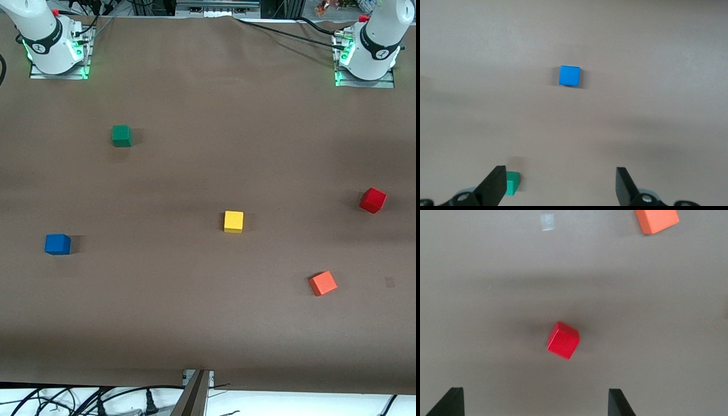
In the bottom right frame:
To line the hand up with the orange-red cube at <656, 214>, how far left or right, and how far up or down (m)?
0.188 right; 0.187 up
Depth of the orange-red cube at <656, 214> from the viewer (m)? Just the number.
0.417
